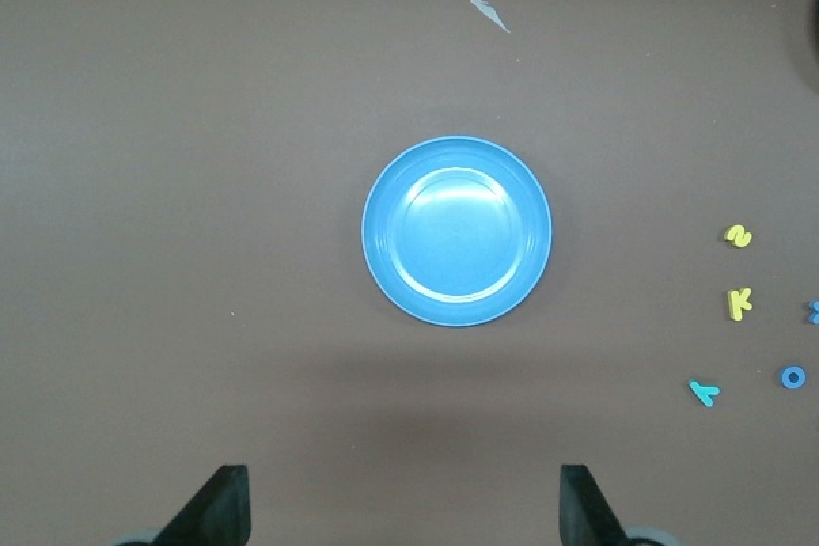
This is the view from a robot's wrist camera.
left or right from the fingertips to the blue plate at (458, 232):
Right
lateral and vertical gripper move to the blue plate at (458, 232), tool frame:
3.0 cm right / 7.4 cm up
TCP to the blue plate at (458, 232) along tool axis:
40.6 cm
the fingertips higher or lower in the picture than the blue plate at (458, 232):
Lower
